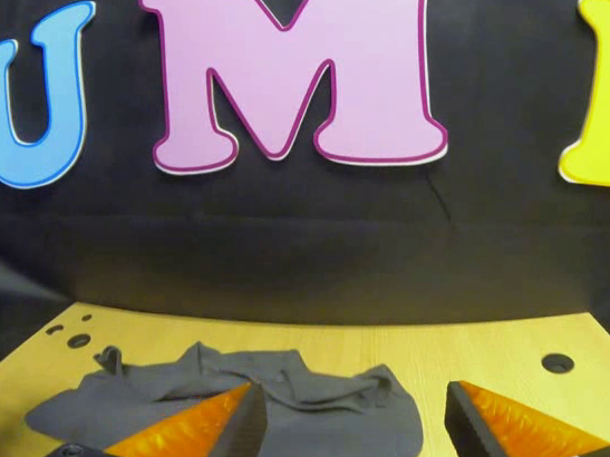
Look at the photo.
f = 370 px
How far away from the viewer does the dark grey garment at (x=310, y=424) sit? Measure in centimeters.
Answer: Looks like 37.8 cm.
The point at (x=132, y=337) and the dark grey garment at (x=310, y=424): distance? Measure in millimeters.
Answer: Close to 422 mm.
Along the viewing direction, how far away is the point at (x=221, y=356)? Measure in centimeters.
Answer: 53.0 cm.
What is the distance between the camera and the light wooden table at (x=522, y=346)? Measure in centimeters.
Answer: The camera is 47.3 cm from the light wooden table at (x=522, y=346).
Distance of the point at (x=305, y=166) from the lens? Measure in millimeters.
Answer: It's about 426 mm away.
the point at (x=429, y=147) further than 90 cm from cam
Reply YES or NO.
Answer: NO
